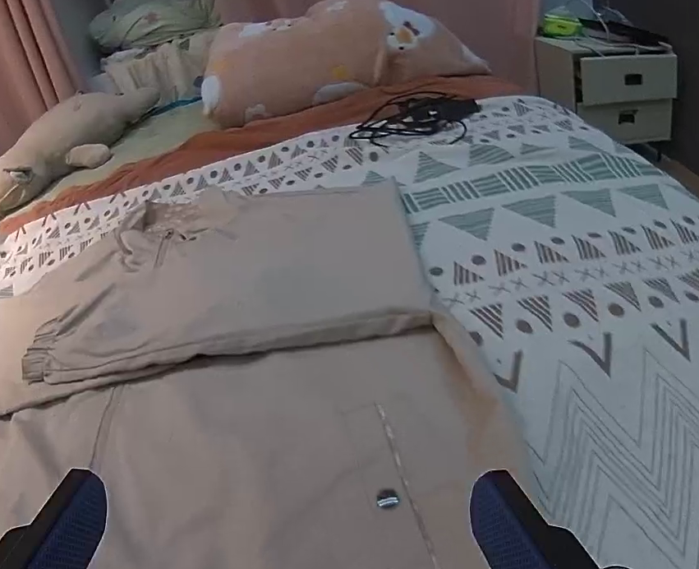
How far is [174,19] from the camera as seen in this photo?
167.6 centimetres

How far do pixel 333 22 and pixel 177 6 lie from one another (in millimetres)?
946

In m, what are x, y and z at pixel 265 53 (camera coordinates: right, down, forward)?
(-0.181, -0.546, 1.127)

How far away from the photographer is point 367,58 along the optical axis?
3.584ft

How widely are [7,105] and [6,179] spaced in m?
0.66

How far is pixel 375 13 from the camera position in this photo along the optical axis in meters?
1.10

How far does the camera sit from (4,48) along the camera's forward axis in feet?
4.53

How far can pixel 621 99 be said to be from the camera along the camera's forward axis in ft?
4.63

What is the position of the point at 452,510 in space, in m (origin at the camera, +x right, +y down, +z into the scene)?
(0.070, 0.142, 0.309)

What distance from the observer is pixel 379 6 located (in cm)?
111.4

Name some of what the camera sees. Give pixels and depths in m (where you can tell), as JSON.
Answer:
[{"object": "pillow", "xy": [337, 55], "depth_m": 1.100}, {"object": "tan jacket", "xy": [263, 507]}]

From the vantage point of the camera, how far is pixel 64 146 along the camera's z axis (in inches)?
48.22

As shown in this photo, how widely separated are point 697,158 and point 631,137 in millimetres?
239

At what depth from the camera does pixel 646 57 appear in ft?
4.37
